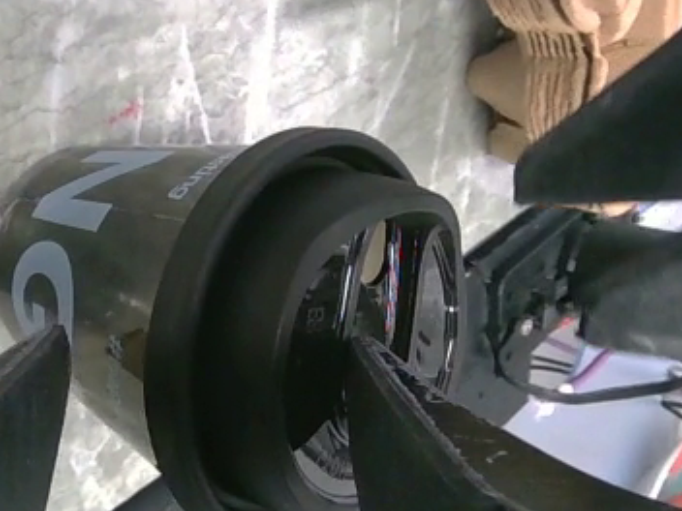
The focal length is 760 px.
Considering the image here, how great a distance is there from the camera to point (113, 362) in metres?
0.144

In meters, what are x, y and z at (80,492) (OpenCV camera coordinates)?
(-0.086, 0.079, 0.240)

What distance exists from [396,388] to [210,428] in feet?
0.118

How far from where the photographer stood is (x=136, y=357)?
0.138 meters

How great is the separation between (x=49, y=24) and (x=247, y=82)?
0.079 m

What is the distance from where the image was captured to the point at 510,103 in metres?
0.367

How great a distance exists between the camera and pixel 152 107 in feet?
0.760

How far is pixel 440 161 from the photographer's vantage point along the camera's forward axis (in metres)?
0.375

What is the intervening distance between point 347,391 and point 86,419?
0.416ft

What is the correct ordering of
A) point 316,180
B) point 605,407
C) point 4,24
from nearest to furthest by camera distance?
point 316,180 < point 4,24 < point 605,407

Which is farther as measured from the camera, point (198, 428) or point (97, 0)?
point (97, 0)

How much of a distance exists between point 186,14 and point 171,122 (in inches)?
1.35

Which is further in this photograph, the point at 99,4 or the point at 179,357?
the point at 99,4

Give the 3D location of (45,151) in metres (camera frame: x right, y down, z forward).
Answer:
(-0.083, -0.029, 0.205)

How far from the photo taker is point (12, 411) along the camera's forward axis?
10.7 cm

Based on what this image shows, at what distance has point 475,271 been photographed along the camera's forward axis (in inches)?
16.66

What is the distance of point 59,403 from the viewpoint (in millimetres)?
136

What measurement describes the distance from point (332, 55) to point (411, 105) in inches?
2.44

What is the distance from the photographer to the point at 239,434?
0.419ft

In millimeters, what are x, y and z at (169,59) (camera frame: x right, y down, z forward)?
(-54, -62, 233)

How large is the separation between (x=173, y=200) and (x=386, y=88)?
0.644ft

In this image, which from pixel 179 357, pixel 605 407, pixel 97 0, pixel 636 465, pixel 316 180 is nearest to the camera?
pixel 179 357

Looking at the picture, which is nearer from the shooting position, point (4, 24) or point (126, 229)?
point (126, 229)
